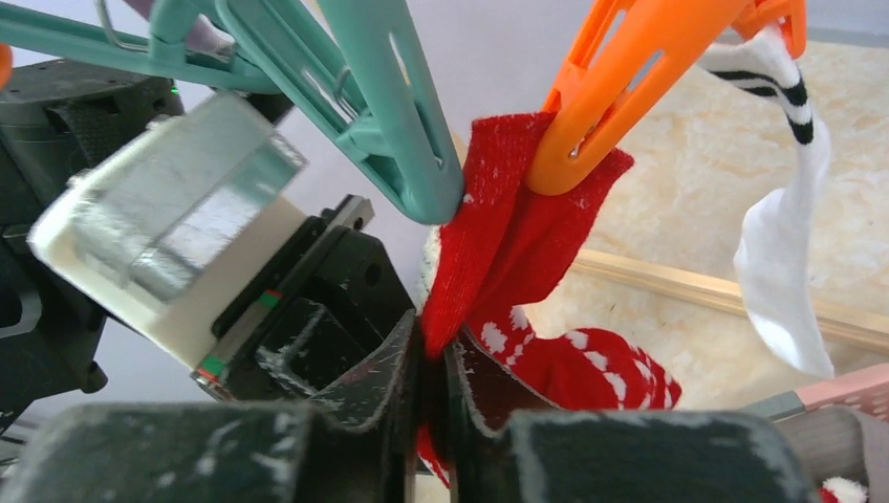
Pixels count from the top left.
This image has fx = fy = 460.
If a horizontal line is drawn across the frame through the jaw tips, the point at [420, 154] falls above it.
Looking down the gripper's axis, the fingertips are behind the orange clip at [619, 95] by 0.015m.
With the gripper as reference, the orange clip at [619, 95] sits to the right.
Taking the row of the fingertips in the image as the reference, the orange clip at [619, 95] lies above it.
